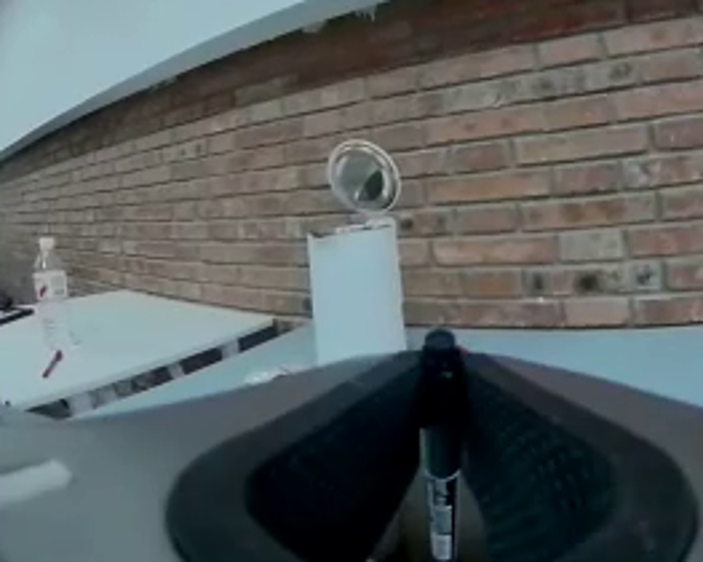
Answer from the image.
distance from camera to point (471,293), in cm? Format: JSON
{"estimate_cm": 71.5}
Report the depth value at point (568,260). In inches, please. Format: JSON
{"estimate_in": 23.9}
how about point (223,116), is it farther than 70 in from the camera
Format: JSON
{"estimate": false}
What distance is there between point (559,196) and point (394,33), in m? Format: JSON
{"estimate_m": 0.455}
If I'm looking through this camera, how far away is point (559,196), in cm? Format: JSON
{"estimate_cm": 59.1}
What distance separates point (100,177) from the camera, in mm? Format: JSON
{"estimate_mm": 1441}
